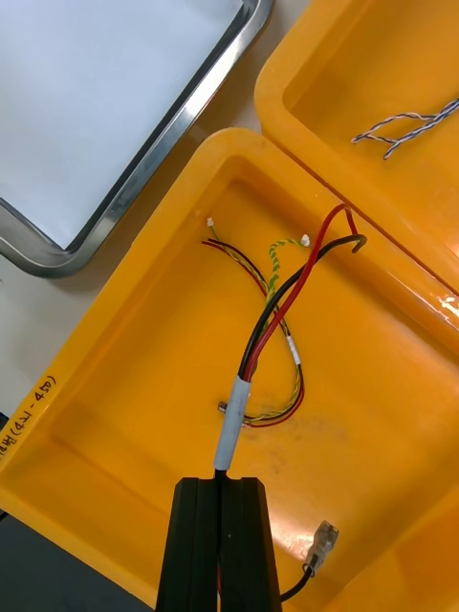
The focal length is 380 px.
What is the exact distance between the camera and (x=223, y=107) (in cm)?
26.5

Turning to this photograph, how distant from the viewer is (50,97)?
26.5 cm

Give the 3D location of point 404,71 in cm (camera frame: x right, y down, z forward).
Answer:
(12.2, -15.7, 25.0)

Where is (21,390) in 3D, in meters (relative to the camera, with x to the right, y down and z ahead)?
(-0.172, 0.073, 0.323)

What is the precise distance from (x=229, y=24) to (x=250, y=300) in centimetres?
18.9

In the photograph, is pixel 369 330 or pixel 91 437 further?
pixel 91 437

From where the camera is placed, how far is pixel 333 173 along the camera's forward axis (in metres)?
0.21

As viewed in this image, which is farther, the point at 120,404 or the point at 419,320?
the point at 120,404

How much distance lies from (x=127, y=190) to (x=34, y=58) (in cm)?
11.7

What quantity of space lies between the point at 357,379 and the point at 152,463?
7.37 inches

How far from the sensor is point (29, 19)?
0.26 metres

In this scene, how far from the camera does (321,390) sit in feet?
0.99

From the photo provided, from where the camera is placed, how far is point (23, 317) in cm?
30.7

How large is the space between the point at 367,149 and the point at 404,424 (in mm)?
216

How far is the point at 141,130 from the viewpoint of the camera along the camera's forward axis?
10.50 inches

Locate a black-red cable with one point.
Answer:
[280,312]

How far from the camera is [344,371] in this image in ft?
0.98

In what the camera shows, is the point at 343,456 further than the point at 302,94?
Yes
